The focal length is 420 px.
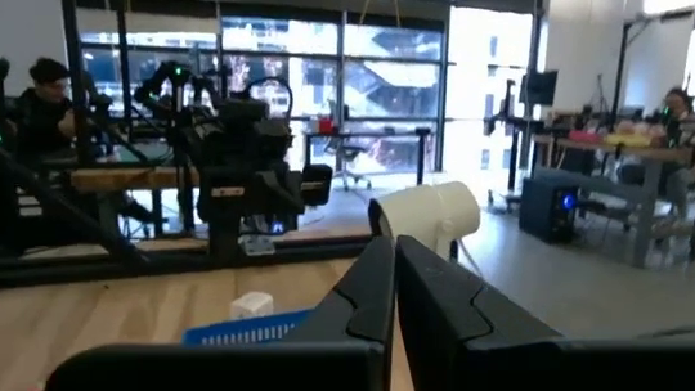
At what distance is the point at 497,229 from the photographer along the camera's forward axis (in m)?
3.546

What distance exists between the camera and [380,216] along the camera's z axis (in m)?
0.634

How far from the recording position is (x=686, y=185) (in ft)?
9.078

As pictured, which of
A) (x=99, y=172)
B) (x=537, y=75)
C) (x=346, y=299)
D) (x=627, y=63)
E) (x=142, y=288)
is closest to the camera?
(x=346, y=299)

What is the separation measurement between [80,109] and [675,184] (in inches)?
137.80

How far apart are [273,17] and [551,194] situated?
304.6 cm

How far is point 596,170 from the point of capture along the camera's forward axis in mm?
3475

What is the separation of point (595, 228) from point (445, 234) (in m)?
3.327

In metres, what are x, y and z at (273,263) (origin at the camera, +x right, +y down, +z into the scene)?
(-0.130, 0.119, 0.749)

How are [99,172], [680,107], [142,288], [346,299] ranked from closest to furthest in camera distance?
[346,299] < [142,288] < [99,172] < [680,107]

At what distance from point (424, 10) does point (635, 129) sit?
8.055 ft

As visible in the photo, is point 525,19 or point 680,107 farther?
point 525,19

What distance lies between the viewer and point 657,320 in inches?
83.29

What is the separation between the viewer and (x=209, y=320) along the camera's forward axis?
559 millimetres

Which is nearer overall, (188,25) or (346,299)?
(346,299)

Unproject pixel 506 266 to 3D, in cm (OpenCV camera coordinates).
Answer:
(106.5, 47.7, 278.4)

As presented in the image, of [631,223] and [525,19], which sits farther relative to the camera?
[525,19]

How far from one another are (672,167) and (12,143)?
3.675 meters

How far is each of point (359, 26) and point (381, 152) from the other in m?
1.343

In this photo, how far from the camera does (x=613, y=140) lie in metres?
2.910

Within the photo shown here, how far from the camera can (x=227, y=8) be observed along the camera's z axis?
13.187ft

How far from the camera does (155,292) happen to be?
2.085 ft

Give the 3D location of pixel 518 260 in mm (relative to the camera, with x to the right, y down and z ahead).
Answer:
(1186, 451, 2885)
